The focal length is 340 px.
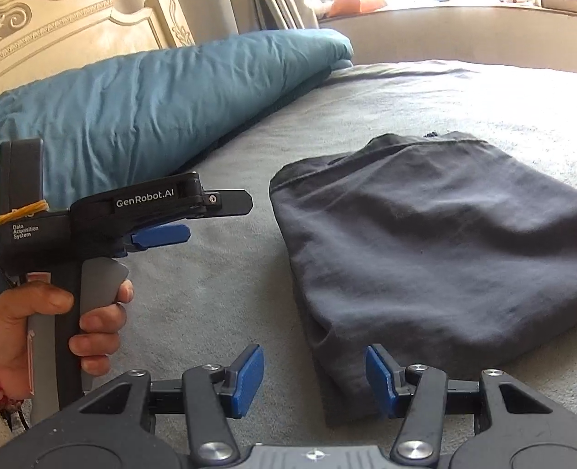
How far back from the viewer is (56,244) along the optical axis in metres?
0.164

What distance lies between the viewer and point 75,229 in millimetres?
167

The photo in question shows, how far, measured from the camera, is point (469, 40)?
3.663 ft

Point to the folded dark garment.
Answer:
(447, 240)

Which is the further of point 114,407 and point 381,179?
point 381,179

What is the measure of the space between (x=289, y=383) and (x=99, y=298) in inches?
5.38

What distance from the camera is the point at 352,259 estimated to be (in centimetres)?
23.3

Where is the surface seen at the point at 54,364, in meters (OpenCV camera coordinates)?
(-0.143, 0.072, 0.161)

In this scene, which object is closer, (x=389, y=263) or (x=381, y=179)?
(x=389, y=263)

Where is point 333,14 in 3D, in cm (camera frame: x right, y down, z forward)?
(19.1, -107.7, 141.6)

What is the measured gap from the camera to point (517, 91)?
1.588 ft

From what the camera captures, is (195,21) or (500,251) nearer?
(500,251)

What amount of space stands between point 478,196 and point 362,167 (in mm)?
105

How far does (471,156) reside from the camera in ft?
0.989

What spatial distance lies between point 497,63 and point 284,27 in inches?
34.69

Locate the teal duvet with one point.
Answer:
[144, 102]

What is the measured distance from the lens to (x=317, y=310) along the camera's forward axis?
0.204m

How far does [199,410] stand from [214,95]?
1.916ft

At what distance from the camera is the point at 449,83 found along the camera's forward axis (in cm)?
58.8
